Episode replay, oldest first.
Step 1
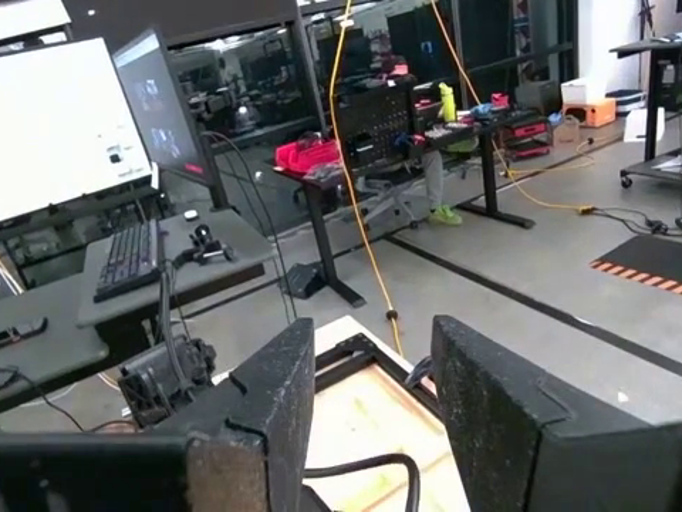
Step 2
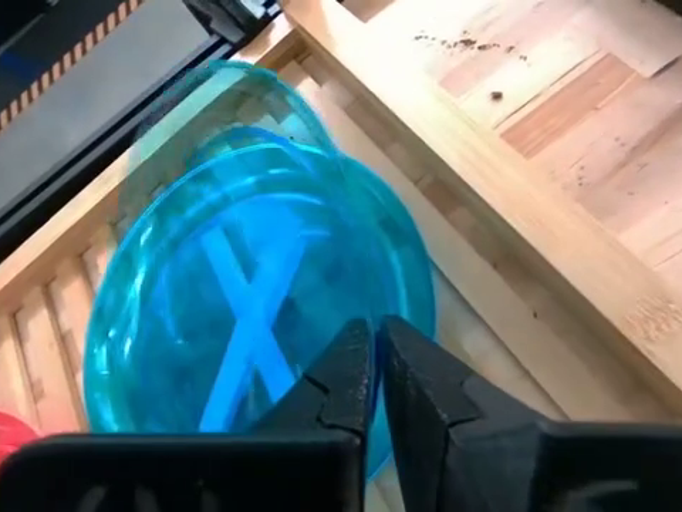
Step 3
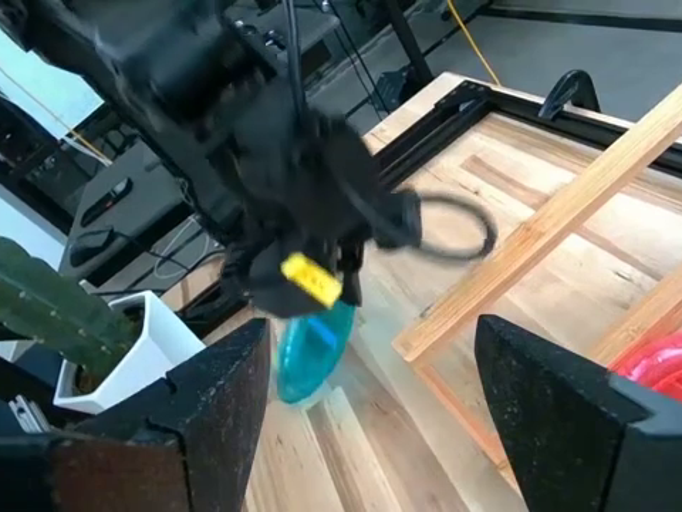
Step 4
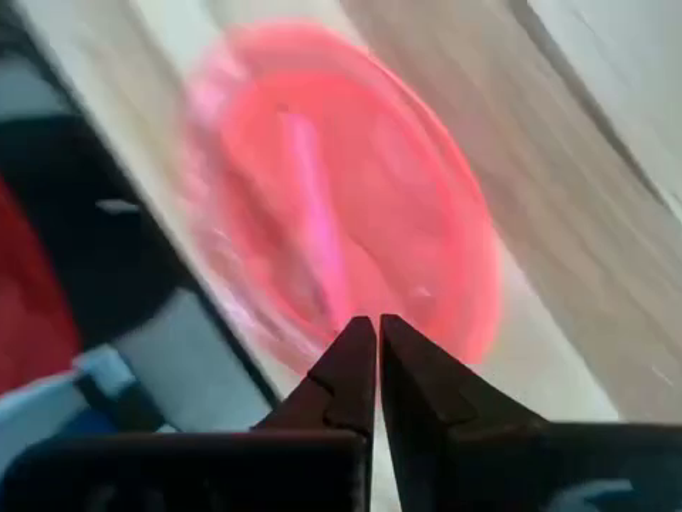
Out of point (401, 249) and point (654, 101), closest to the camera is point (654, 101).
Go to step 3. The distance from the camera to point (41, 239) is 3.29 m.
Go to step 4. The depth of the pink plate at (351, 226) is 0.18 m.
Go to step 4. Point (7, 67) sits 0.30 m from the camera.
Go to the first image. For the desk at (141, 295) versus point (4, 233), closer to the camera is the desk at (141, 295).
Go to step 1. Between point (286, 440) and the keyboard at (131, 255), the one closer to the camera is point (286, 440).
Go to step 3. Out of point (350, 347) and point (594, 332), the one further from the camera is point (350, 347).
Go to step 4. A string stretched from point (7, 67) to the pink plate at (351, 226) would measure 0.28 m.
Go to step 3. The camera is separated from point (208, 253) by 0.80 m.
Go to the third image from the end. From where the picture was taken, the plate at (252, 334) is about 0.19 m away.
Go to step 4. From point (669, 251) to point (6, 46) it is 0.37 m.
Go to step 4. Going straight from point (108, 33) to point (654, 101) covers 0.24 m.
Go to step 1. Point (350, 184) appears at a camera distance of 2.60 m.
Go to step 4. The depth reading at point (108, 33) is 0.23 m.
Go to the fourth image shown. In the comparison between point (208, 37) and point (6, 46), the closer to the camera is point (208, 37).
